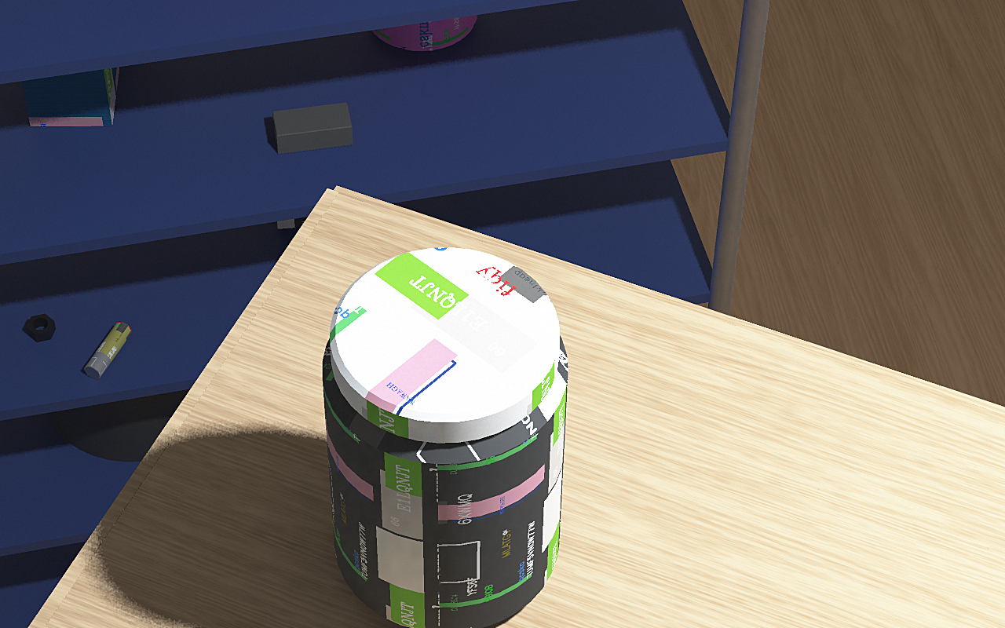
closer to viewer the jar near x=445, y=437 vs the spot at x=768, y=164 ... the jar near x=445, y=437
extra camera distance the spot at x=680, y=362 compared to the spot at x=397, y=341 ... 16.1 centimetres
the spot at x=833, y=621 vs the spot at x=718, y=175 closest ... the spot at x=833, y=621
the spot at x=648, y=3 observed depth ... 187.9 centimetres
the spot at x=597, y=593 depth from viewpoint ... 88.6 centimetres
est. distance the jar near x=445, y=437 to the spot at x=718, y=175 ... 173.7 centimetres
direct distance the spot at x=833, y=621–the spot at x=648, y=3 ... 106.2 centimetres
